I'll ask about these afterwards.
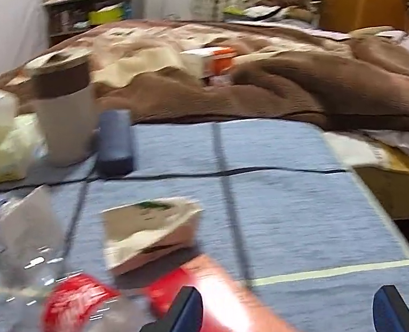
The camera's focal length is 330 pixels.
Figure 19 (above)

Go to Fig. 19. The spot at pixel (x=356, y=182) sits 36 cm from the camera.
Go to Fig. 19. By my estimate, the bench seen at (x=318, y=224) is 30 cm from the camera.
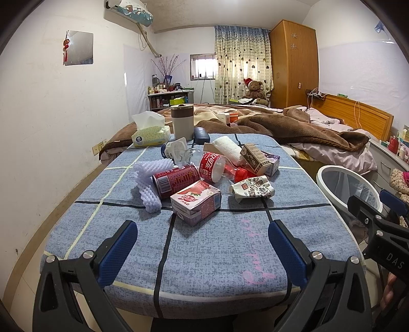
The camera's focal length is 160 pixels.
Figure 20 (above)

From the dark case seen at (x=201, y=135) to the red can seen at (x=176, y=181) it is 32 cm.
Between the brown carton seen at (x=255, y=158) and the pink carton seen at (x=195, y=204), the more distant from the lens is the brown carton.
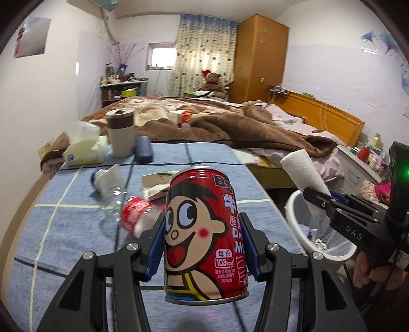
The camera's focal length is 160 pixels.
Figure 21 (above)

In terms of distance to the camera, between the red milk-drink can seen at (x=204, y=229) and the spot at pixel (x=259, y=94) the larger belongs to the spot at pixel (x=259, y=94).
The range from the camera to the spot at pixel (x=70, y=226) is 21 cm.
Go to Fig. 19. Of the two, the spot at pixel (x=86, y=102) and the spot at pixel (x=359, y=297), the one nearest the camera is the spot at pixel (x=359, y=297).
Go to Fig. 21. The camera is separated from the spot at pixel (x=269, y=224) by 28 cm.
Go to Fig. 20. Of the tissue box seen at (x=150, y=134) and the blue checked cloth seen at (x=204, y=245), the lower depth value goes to the blue checked cloth.
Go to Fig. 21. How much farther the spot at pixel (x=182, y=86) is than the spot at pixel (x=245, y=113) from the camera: 119 cm.
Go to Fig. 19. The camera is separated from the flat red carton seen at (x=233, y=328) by 19 cm.
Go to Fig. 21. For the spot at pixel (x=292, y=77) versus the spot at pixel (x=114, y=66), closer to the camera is the spot at pixel (x=292, y=77).
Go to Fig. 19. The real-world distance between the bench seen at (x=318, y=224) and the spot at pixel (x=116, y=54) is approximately 90 cm.
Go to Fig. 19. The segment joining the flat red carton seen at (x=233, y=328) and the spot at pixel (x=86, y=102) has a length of 32 cm.
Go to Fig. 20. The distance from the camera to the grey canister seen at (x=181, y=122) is 53 cm.
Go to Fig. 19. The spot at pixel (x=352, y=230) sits 29 cm from the camera.
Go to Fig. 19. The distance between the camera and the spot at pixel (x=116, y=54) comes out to 99 cm.
